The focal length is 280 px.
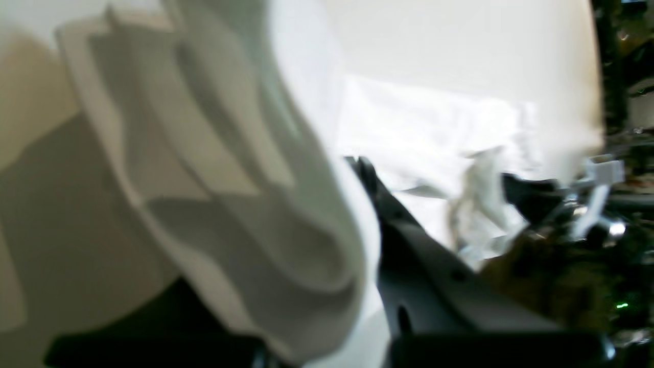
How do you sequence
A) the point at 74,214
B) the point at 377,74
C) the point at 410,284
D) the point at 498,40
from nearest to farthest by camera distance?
the point at 410,284 < the point at 74,214 < the point at 377,74 < the point at 498,40

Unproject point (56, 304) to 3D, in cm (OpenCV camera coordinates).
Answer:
(-11.7, 5.0, 11.5)

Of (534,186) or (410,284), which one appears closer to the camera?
(410,284)

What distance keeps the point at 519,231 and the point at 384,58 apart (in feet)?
1.035

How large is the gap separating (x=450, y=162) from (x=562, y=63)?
0.475 metres

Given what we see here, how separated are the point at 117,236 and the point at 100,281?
21 millimetres

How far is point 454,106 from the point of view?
0.286m

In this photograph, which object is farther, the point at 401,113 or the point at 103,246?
the point at 401,113

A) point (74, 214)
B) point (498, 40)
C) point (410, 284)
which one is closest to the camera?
point (410, 284)

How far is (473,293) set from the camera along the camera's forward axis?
0.210 ft

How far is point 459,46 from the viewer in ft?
1.019

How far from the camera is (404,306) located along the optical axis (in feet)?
0.271

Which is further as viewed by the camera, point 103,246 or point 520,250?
point 520,250

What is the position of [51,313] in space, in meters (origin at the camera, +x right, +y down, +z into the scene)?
(-0.118, 0.053, 0.114)

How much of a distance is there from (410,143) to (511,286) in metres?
0.276

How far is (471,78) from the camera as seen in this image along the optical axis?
1.032ft

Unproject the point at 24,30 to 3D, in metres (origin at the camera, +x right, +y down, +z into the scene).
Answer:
(-0.124, -0.063, 0.108)

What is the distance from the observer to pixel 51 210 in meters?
0.115

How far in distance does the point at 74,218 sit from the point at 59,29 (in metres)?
0.081

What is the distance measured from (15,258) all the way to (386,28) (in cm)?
27.6

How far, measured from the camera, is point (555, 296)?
369 mm

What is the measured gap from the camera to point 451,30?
0.996 feet

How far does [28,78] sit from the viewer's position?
0.110m
